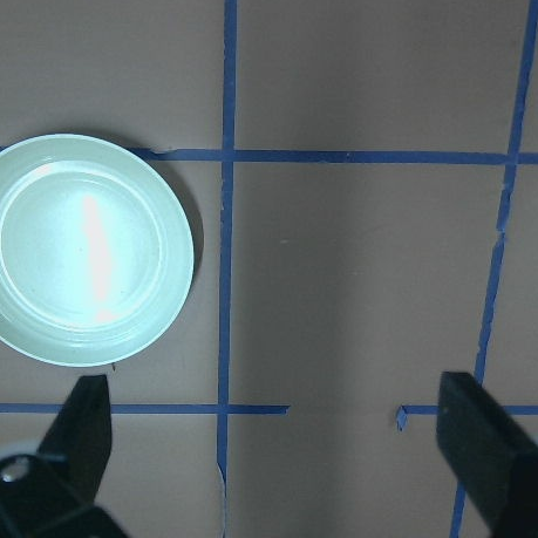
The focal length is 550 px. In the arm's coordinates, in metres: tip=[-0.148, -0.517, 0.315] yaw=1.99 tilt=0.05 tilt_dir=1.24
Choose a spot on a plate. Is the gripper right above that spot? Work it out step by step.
Plate: at (72, 242)
Going straight down, the gripper lands at: (241, 211)
Error right in the picture ≈ -0.145 m
Error up in the picture ≈ -0.022 m
Picture right, in the arm's axes = (cos(yaw), sin(yaw)) = (cos(1.99), sin(1.99)) = (-0.407, 0.913)
Picture up, in the arm's axes = (-sin(yaw), cos(yaw)) = (-0.913, -0.407)
Move = error right × picture right + error up × picture up = -0.145 × (-0.407, 0.913) + (-0.022) × (-0.913, -0.407) = (0.079, -0.123) m
Target = tip + move = (-0.148, -0.517) + (0.079, -0.123) = (-0.069, -0.640) m
Length of the move = √(0.079² + (-0.123)²) = 0.146 m
Lined up (within 0.02 m)? 0.146 ≥ 0.02, so no
